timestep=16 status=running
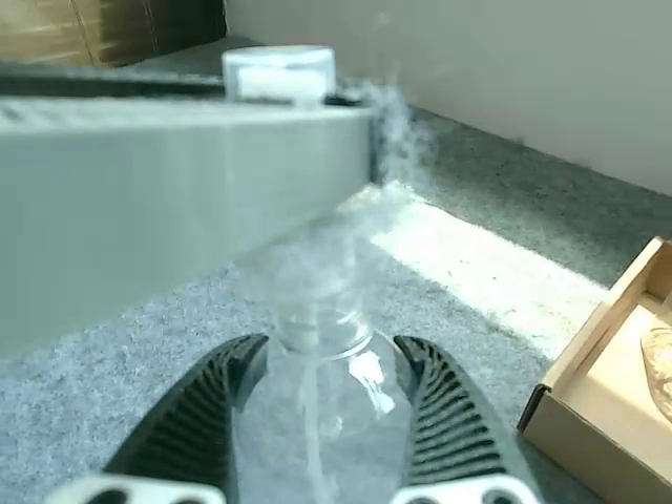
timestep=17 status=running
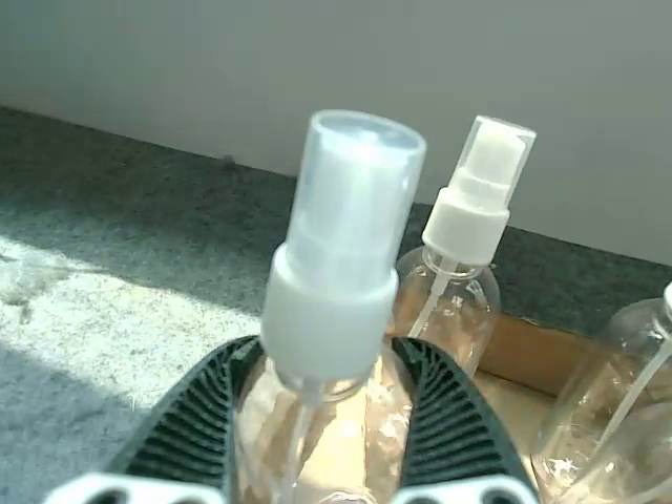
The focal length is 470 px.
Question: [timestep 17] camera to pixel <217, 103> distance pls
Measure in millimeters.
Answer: It's 353 millimetres away.

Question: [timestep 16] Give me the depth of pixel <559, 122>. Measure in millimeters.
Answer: About 429 millimetres from the camera.

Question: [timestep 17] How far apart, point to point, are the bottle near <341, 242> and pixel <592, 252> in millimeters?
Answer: That's roughly 290 millimetres.

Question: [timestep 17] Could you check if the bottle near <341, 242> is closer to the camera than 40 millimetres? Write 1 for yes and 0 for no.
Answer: 0

